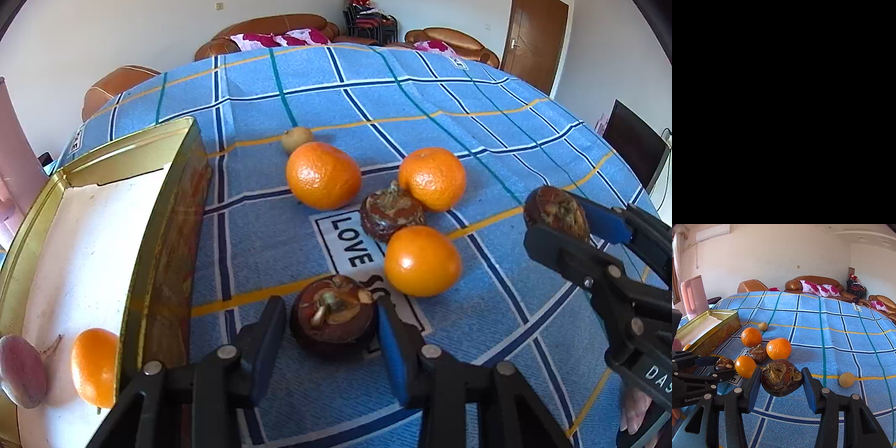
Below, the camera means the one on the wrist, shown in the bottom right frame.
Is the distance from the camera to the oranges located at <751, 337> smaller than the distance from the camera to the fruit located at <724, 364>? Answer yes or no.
no

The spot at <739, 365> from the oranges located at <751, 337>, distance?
76 mm

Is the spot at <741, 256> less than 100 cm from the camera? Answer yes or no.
no

